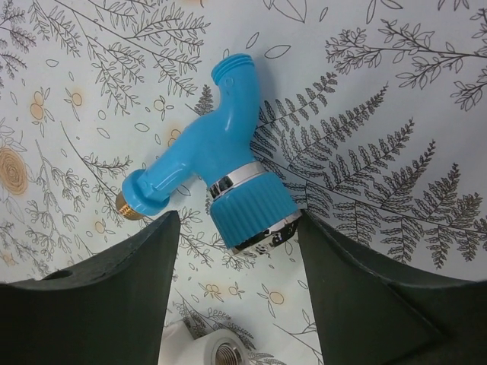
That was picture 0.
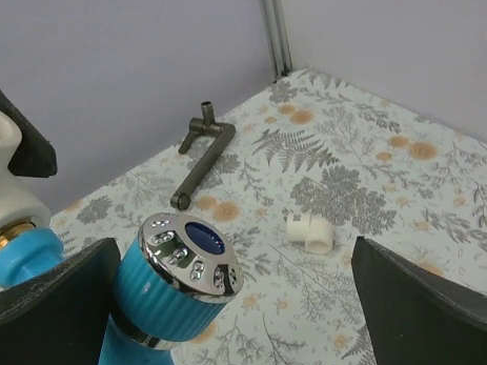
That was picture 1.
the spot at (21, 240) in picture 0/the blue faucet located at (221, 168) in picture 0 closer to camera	the blue faucet located at (221, 168) in picture 0
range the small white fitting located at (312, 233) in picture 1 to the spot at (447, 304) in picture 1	16.7 inches
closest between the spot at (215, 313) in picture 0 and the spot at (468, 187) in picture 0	the spot at (468, 187) in picture 0
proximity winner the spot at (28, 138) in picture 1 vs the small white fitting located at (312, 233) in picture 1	the spot at (28, 138) in picture 1
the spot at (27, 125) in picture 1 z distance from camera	7.1 inches
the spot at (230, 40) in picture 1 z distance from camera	31.8 inches
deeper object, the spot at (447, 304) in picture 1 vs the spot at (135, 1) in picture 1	the spot at (135, 1) in picture 1
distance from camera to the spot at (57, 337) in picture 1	3.9 inches
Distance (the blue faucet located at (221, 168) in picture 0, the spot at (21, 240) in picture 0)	9.0 inches
